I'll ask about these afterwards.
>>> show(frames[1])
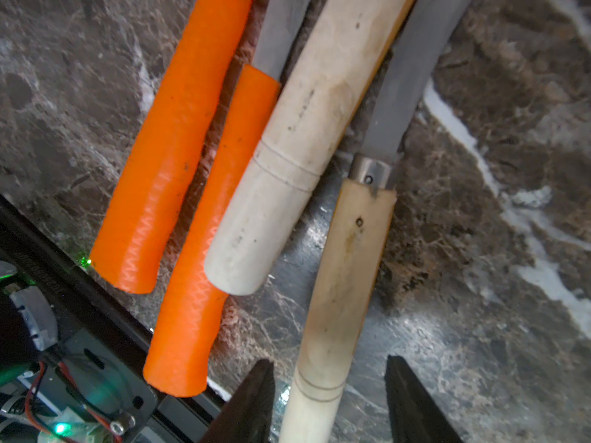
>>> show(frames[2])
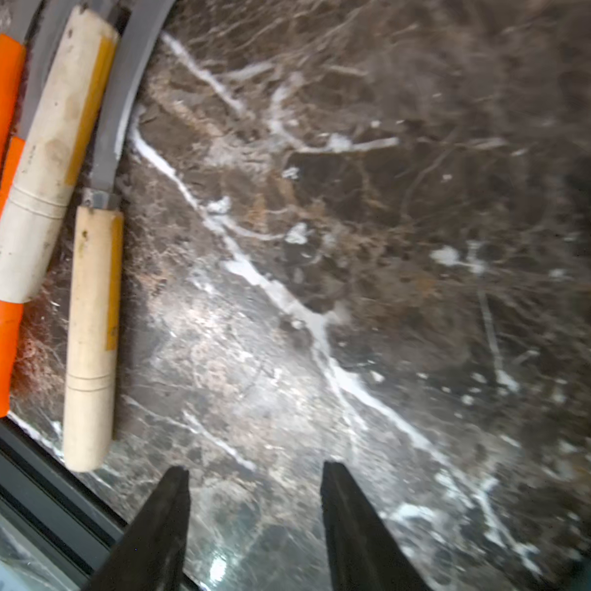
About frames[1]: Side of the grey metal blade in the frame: right.
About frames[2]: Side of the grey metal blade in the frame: left.
